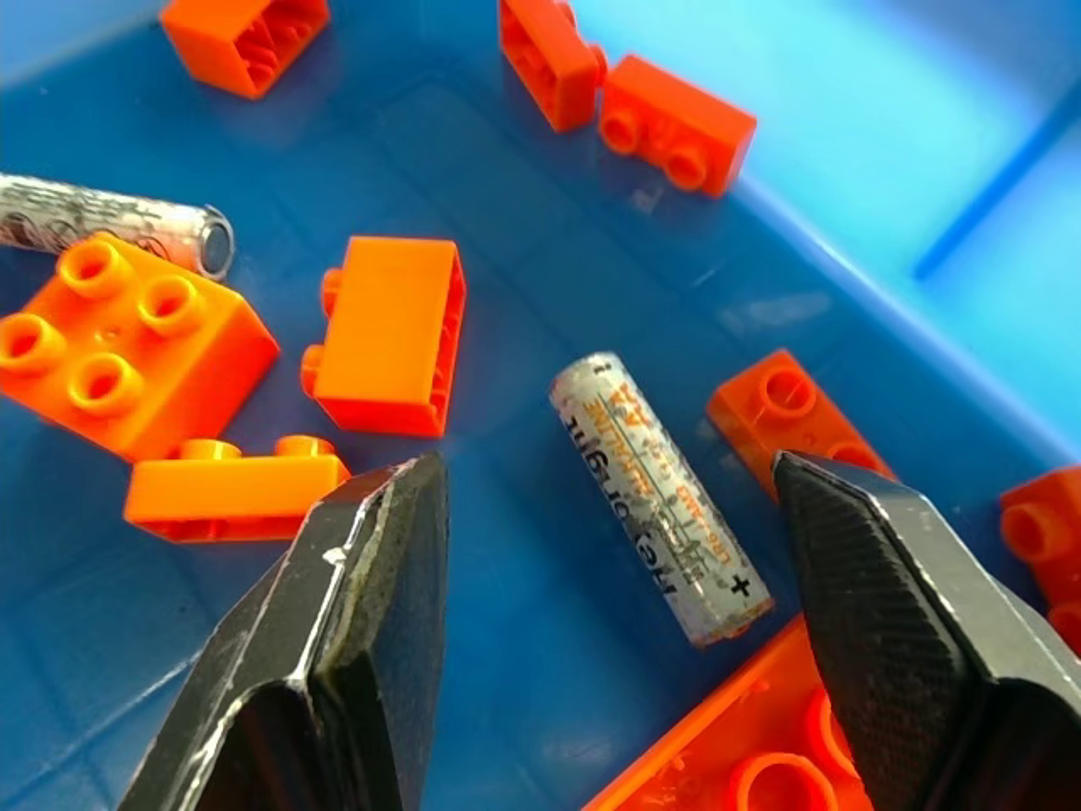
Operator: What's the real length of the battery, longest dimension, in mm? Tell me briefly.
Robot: 50 mm end to end.
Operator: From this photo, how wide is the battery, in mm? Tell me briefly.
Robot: Probably around 14 mm.
